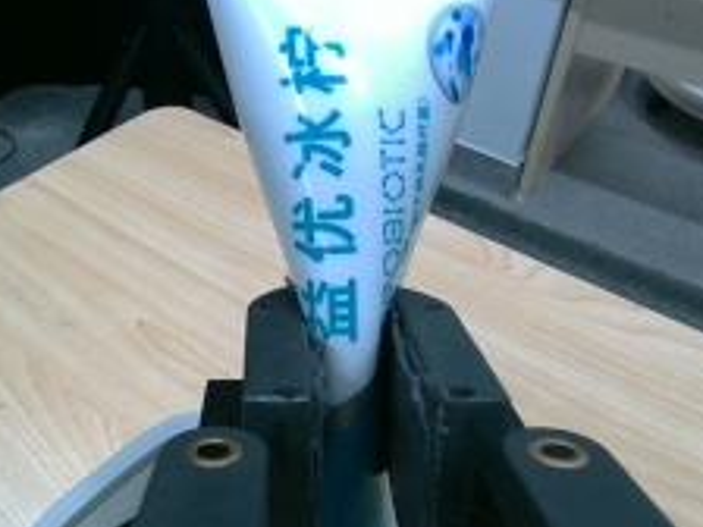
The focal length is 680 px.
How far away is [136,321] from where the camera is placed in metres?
0.358

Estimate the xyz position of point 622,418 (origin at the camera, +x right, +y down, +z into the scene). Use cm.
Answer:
(12.9, 7.5, 33.7)

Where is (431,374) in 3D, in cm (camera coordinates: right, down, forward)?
(0.9, 1.3, 8.1)

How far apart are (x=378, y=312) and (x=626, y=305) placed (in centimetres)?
33.9

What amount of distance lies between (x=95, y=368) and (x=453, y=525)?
29.0cm

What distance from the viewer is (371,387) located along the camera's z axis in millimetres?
94

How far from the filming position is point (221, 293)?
37.9 cm

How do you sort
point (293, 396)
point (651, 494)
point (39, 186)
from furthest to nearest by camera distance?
1. point (39, 186)
2. point (651, 494)
3. point (293, 396)

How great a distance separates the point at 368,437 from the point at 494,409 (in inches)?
0.92

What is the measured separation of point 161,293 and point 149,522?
1.084 ft

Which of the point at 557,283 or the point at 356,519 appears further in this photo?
the point at 557,283

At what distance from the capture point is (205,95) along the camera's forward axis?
1435mm

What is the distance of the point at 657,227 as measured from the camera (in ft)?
4.768

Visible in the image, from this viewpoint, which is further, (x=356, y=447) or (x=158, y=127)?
(x=158, y=127)

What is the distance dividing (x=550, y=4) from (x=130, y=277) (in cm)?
111.0

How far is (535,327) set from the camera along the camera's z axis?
0.378 meters

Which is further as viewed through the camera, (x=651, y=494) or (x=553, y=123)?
(x=553, y=123)

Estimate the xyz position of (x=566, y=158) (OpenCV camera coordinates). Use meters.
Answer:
(0.485, -0.237, 1.627)

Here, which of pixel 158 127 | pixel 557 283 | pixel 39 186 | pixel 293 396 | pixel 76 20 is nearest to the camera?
pixel 293 396

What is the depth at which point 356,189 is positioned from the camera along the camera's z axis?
0.286 feet

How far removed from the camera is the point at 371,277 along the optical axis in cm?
9.0

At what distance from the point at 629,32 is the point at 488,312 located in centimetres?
103.5

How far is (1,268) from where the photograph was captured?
38.0 cm
